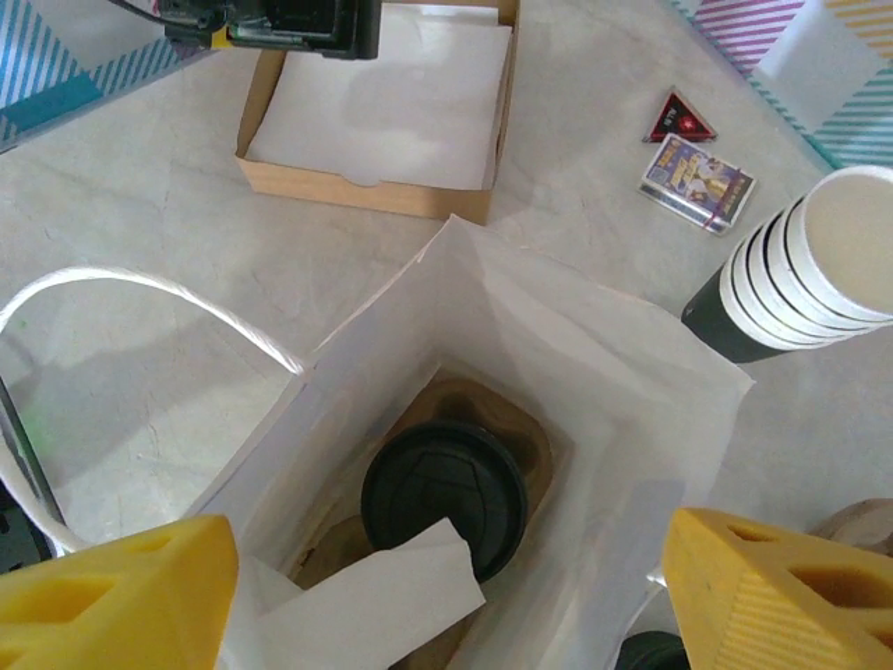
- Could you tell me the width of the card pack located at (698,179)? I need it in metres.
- about 0.06m
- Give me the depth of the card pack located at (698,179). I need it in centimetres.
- about 48cm
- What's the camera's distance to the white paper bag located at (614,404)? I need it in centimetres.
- about 25cm
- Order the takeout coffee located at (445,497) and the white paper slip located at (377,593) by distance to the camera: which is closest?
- the white paper slip
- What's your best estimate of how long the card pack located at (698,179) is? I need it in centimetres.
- about 9cm
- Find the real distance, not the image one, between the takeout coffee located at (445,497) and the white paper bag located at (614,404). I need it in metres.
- about 0.10m
